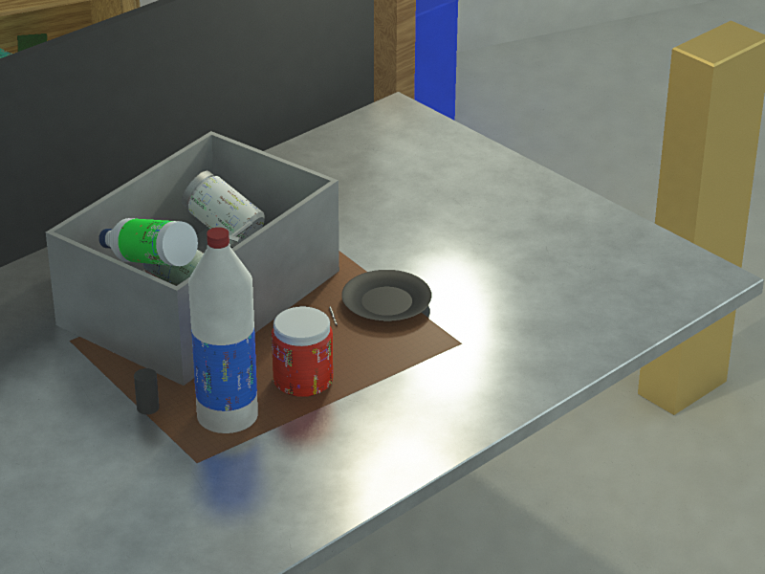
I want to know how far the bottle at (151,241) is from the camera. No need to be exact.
Approximately 277 centimeters.
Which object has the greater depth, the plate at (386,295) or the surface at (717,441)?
The farther one is the surface at (717,441).
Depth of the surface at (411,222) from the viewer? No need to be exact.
The camera is 318 centimeters from the surface at (411,222).
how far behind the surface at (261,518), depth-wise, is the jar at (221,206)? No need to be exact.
40 centimeters behind.
